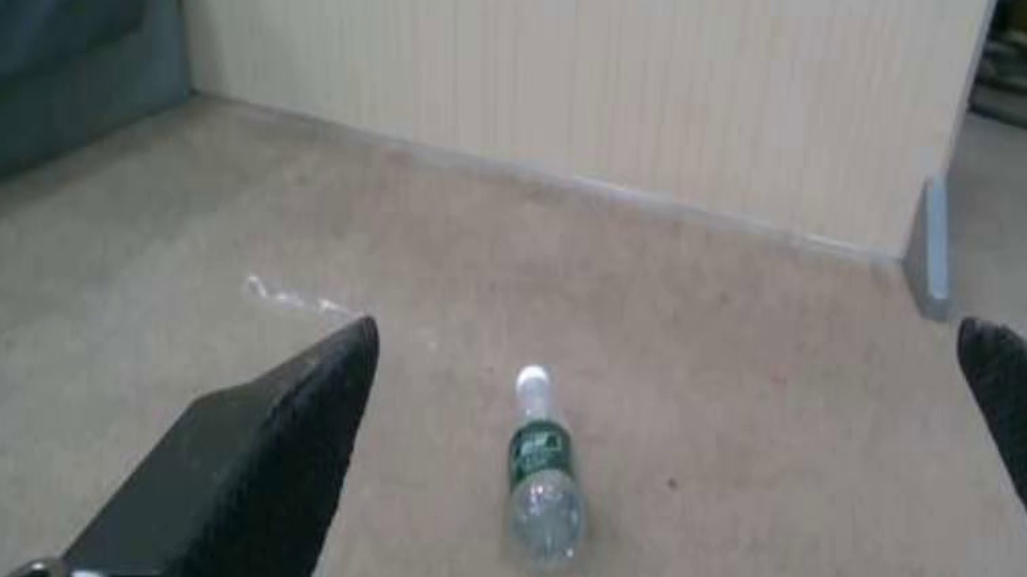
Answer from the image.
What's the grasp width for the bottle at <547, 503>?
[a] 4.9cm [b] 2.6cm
[a]
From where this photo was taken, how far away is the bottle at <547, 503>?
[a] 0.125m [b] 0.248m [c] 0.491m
[c]
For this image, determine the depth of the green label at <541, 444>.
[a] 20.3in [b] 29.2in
[a]
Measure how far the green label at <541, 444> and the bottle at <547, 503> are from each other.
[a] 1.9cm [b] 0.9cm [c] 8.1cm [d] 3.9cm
[d]
